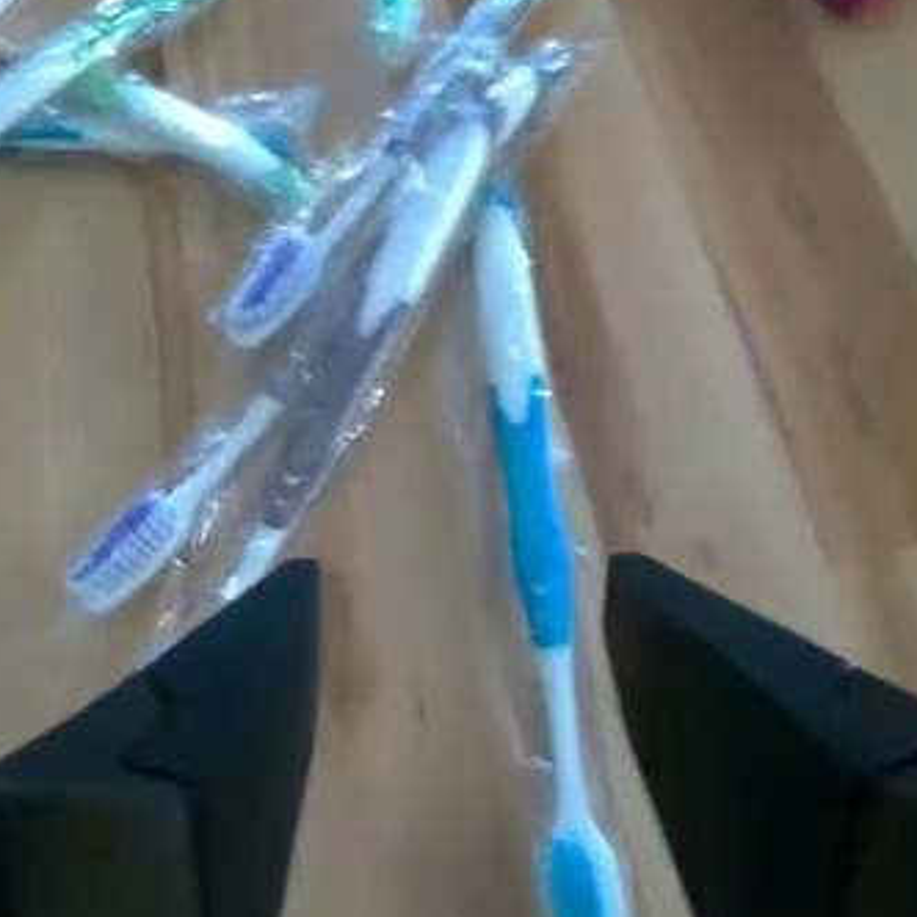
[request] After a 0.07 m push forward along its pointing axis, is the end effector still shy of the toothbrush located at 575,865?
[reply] no
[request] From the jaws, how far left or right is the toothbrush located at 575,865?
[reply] right 0.9 in
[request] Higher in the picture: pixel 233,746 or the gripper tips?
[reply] the gripper tips
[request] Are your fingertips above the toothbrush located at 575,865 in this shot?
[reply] yes
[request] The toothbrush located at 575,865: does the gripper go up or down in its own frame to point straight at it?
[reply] down
